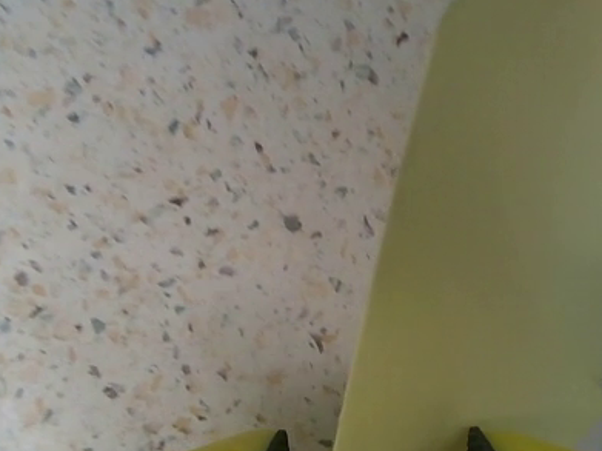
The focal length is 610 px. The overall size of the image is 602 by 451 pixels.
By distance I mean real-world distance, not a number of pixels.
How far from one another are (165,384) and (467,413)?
0.057 metres

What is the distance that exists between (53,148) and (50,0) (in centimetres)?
3.1

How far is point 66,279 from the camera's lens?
0.393 feet

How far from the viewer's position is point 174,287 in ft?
0.397

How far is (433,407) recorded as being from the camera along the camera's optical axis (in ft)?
0.341

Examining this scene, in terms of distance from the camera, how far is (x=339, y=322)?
0.400 ft

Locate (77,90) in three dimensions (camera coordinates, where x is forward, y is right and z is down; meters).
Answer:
(0.126, -0.044, -0.027)

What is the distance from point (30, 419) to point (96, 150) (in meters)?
0.052

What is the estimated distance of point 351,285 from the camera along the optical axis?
0.405 ft

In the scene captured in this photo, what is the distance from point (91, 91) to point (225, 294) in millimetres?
49

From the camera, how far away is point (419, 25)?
134 millimetres

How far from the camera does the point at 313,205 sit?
126 millimetres

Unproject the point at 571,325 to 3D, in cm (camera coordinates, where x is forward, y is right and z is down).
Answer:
(11.8, 5.5, 2.1)

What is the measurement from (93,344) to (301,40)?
0.245ft

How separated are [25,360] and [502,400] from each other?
90 millimetres

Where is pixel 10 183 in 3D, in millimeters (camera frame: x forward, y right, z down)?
(122, -55, -8)

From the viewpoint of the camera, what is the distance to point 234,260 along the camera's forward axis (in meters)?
0.123

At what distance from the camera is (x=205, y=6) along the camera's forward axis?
131mm
